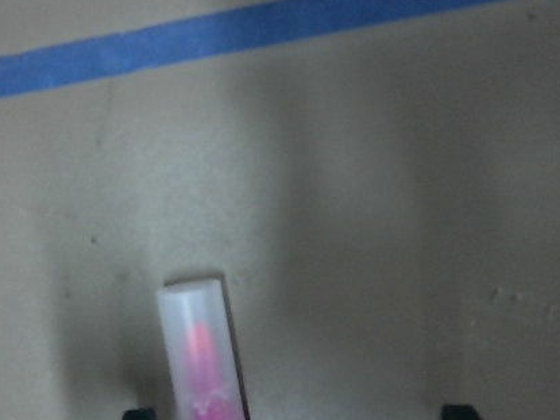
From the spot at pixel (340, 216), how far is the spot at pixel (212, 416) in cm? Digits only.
5.6

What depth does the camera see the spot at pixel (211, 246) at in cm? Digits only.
15.4

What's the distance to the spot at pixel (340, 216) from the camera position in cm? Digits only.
15.2

